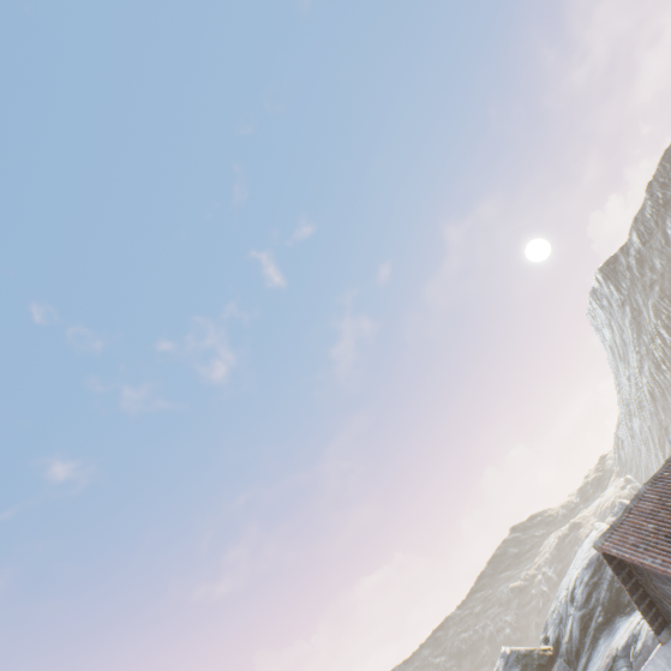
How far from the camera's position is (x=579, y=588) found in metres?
28.0

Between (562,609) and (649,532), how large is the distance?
22028 mm

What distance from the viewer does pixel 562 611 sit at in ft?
95.3

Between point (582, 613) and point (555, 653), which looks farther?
point (555, 653)

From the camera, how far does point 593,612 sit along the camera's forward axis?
84.0 ft

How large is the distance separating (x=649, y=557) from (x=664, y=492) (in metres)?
3.01

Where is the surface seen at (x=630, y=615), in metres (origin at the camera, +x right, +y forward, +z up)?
(17.54, 23.14, -16.73)

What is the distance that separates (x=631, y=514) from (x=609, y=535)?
1.27 metres

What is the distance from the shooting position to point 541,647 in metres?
28.2

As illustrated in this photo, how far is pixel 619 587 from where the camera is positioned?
82.9ft

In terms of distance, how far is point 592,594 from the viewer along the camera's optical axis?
26.4m

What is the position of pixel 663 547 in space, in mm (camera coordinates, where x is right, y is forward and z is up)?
(10476, 12531, -6849)

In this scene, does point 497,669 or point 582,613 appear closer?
point 582,613

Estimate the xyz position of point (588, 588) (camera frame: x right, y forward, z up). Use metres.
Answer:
(17.42, 26.76, -17.57)

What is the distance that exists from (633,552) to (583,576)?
20.0 m

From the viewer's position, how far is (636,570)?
1399 cm

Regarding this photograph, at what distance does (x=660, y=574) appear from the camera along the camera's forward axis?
13.1 metres

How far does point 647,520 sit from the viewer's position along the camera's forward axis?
1376 centimetres

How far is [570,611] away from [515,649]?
15.9ft

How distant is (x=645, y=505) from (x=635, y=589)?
3.02 meters

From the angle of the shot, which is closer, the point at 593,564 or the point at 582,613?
the point at 582,613
